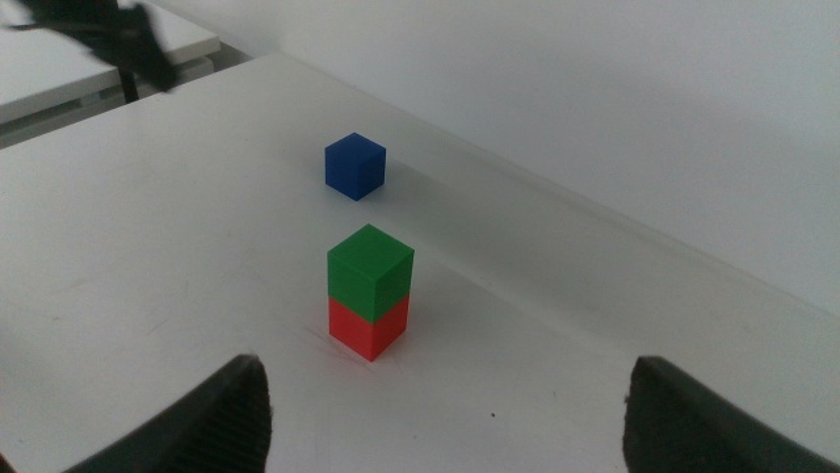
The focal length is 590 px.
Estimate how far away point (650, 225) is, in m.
0.719
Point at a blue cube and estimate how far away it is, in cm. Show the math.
Pixel: (355, 153)
Opposite edges: (355, 133), (355, 200)
Size in the image = 200 - 133 = 67 px
Physical size ≈ 8.0 cm
Distance from the camera = focal length * physical size / size in the image = 590 * 8.0 / 67 = 70.4 cm
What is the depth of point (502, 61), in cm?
73.8
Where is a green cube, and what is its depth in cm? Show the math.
Pixel: (372, 260)
Opposite edges: (333, 248), (406, 295)
Size in the image = sqrt((406 - 333)^2 + (295 - 248)^2) = 87 px
Physical size ≈ 7.5 cm
Distance from the camera = focal length * physical size / size in the image = 590 * 7.5 / 87 = 50.9 cm
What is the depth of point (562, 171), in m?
0.760
